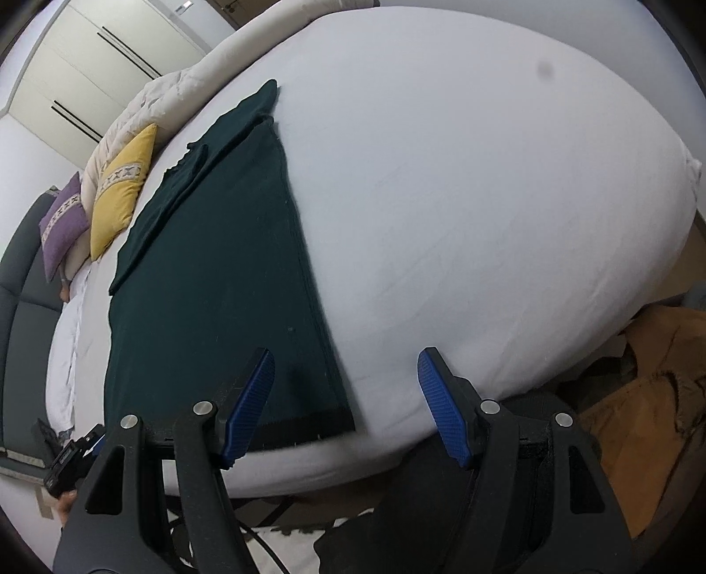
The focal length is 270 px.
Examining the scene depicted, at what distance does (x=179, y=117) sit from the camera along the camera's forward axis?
2.407 ft

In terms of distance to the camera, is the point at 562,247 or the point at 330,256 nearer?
the point at 562,247

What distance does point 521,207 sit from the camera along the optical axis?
4.91 inches

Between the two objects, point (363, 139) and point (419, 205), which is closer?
point (419, 205)

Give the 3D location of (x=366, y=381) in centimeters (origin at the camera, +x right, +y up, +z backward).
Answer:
(0.8, -5.1, -13.3)

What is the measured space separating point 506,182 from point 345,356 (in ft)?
0.449

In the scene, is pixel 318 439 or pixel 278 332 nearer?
pixel 318 439

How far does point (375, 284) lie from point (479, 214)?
7.1 cm

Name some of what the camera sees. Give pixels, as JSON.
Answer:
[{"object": "purple pillow", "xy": [61, 225]}, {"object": "brown cloth", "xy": [639, 397]}]

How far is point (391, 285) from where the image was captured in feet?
0.478

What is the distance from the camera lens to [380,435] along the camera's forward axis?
0.400 ft

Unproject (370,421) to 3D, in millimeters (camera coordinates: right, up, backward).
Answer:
(10, -71, -126)

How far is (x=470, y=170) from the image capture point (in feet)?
0.484

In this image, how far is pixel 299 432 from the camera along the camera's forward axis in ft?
0.452

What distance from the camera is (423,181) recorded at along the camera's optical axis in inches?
6.28

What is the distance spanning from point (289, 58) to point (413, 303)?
0.616m

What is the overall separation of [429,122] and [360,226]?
10.3 cm

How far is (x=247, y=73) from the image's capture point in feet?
1.994
